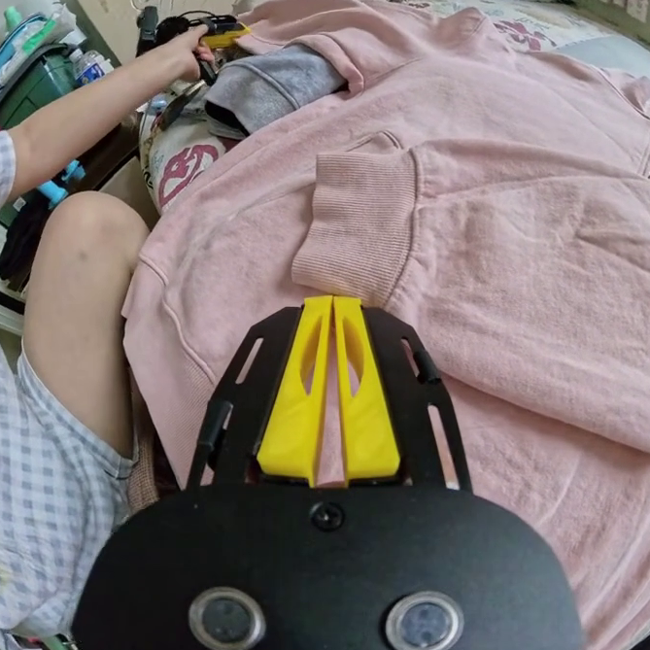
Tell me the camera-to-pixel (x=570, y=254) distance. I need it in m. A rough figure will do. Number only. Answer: 0.20
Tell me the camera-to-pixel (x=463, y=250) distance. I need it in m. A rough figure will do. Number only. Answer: 0.24
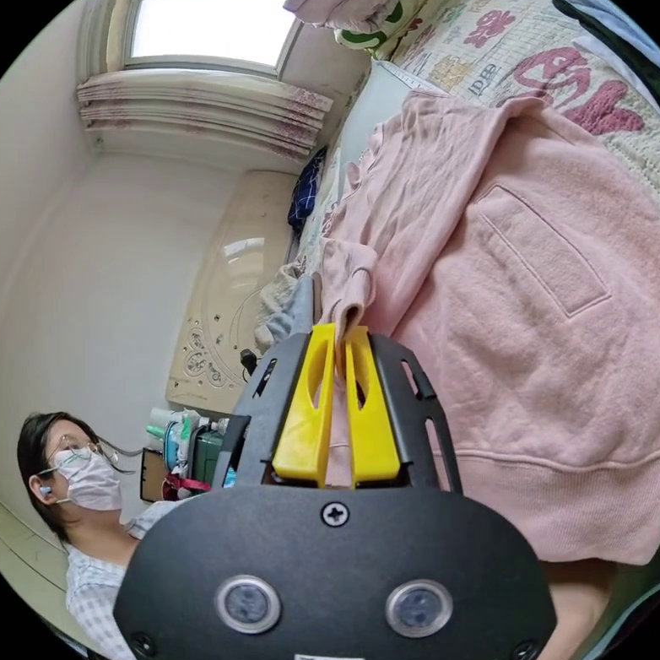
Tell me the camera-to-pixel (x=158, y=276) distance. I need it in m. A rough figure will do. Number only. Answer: 2.17
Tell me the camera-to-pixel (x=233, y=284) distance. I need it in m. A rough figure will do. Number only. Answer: 2.32
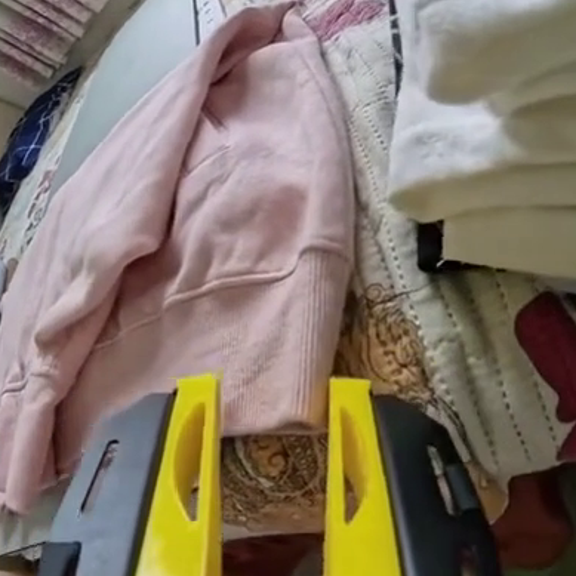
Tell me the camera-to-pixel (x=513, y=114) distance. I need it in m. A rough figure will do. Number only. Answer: 0.15
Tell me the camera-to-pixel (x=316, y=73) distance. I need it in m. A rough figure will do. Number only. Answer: 0.41
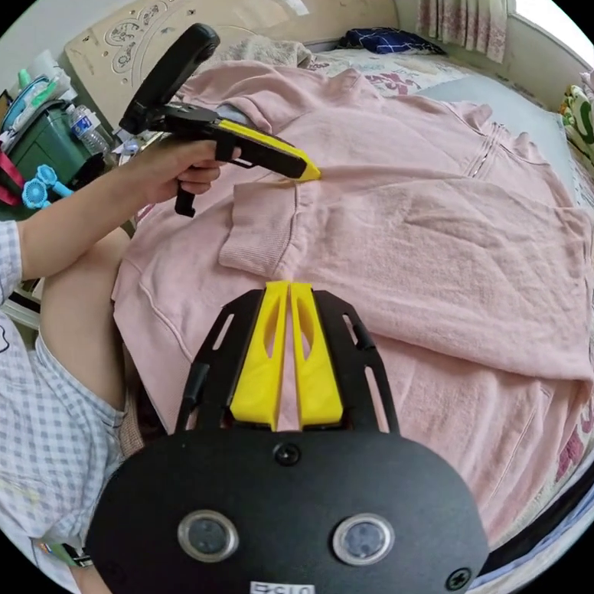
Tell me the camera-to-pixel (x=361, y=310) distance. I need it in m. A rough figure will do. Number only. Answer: 0.28
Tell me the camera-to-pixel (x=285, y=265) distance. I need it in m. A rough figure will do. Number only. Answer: 0.32
